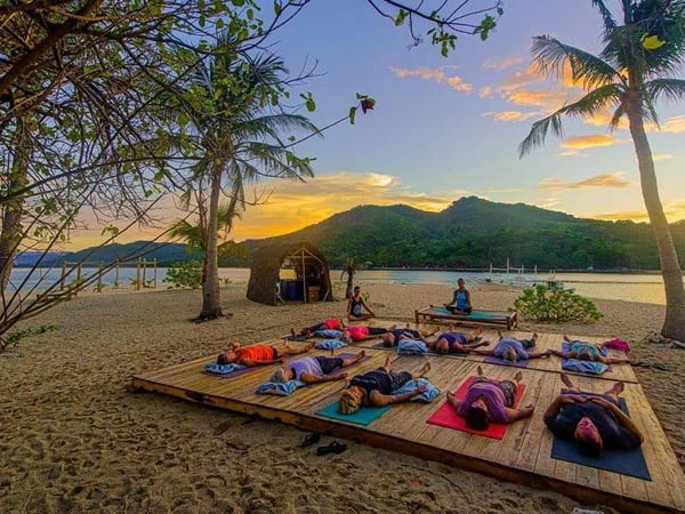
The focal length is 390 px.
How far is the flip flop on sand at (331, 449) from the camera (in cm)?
364.5
